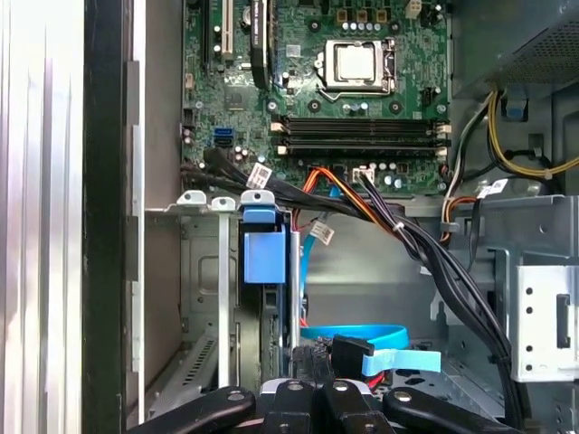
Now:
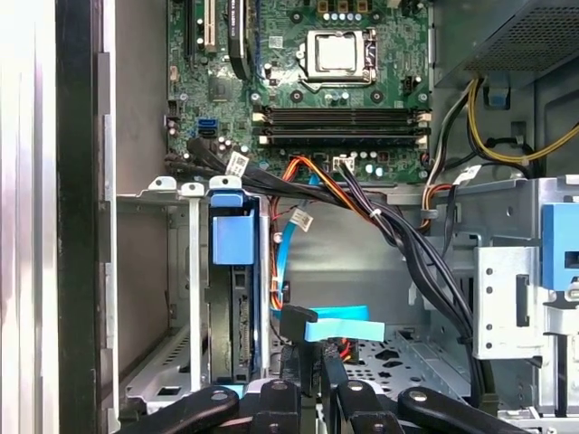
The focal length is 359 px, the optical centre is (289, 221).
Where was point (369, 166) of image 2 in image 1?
[388, 178]
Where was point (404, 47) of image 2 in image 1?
[423, 58]
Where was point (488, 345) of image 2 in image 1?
[528, 368]
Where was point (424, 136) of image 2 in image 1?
[445, 148]
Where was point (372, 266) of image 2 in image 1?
[387, 278]
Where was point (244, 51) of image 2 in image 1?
[266, 59]
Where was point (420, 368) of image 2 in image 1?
[445, 386]
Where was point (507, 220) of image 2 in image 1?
[539, 236]
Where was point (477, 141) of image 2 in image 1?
[498, 154]
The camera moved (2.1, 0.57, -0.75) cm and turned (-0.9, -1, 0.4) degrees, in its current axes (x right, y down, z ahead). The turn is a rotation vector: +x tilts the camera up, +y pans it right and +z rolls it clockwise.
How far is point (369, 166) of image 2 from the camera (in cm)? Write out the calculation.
Same point in image 1: (388, 178)
Lens distortion: small
Without the rotation = (388, 178) rotated by (0.9, 1, -0.4) degrees = (395, 171)
Disparity in x = 395 - 369 = 26 px
Pixels from centre = 395 - 289 = 106 px
Depth = (focal length * move right - pixels from centre * move ahead) / disparity = (359 * 2.1 - 106 * (-0.75)) / 26 = (753.9 - (-79.5)) / 26 = 833.4 / 26 = 32.1 cm
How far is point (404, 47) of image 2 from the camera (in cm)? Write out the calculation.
Same point in image 1: (423, 58)
Lens distortion: small
Without the rotation = (423, 58) rotated by (0.9, 1, -0.4) degrees = (430, 49)
Disparity in x = 430 - 404 = 26 px
Pixels from centre = 430 - 289 = 141 px
Depth = (focal length * move right - pixels from centre * move ahead) / disparity = (359 * 2.1 - 141 * (-0.75)) / 26 = (753.9 - (-105.75)) / 26 = 859.65 / 26 = 33.1 cm
